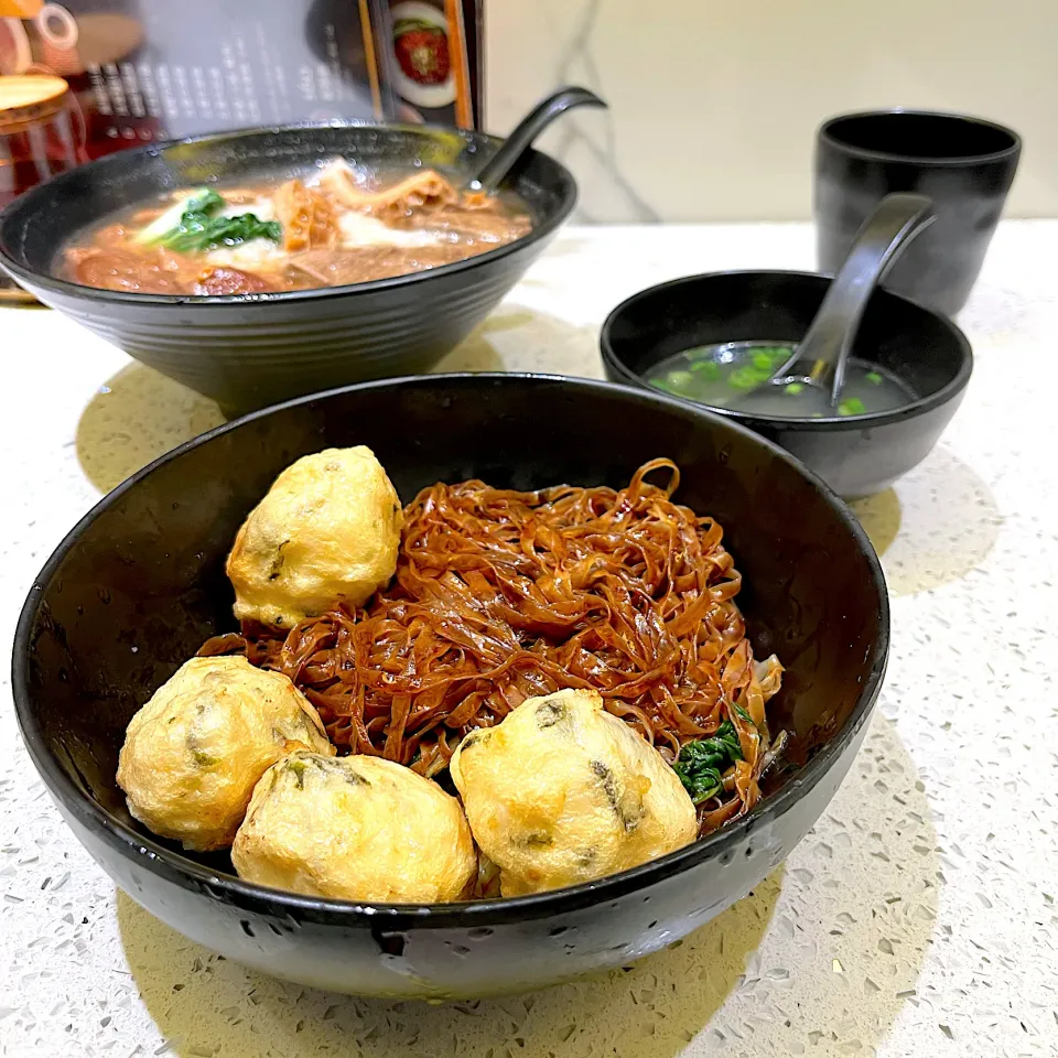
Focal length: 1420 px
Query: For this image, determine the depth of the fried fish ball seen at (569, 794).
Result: That's 27 centimeters.
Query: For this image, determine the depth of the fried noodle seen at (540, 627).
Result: That's 34 centimeters.
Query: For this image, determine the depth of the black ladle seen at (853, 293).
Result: That's 43 centimeters.
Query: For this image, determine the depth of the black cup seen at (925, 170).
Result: That's 47 centimeters.
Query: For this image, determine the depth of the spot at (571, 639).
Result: That's 34 centimeters.
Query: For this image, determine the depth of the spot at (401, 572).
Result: That's 35 centimeters.
